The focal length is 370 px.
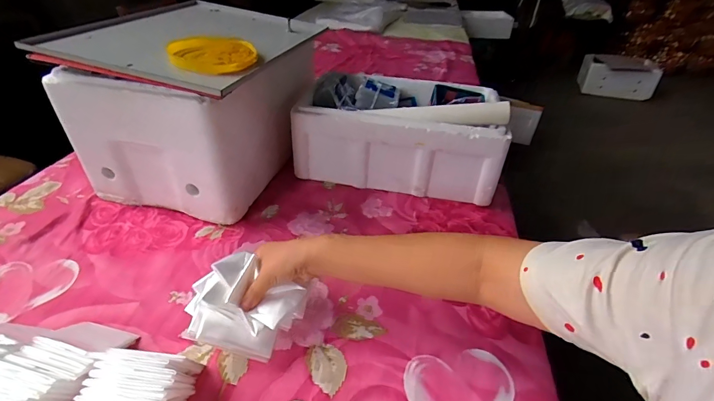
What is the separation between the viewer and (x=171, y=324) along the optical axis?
49.1 centimetres

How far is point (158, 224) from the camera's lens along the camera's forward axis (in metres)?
0.635

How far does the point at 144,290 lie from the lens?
53.0 cm

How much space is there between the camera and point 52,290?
51.9 centimetres

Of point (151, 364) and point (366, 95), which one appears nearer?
point (151, 364)

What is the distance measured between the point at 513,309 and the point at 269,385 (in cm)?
28.7

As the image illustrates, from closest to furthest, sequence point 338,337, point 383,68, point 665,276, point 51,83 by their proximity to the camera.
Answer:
point 665,276
point 338,337
point 51,83
point 383,68

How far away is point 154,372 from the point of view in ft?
1.254

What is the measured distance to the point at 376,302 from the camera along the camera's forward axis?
53.4 centimetres

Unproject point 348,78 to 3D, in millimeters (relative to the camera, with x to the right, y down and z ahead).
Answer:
(-19, -263, 806)

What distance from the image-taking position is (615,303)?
0.262 metres

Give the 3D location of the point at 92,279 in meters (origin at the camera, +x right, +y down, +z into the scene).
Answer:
(-0.382, 0.114, 0.540)

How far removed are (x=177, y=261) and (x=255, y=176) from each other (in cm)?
18.9

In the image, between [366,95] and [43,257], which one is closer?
[43,257]

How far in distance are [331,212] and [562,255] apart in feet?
1.426

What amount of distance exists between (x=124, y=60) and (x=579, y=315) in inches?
35.17

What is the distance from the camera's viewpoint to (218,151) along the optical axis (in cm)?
56.2

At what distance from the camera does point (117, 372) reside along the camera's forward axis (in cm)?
38.1

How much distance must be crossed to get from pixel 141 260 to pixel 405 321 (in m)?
0.409

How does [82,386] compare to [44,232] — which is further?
[44,232]

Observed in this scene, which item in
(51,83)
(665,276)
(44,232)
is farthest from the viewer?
(44,232)

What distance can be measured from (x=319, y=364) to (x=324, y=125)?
402 mm

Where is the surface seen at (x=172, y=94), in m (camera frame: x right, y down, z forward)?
(-0.252, -0.144, 0.512)
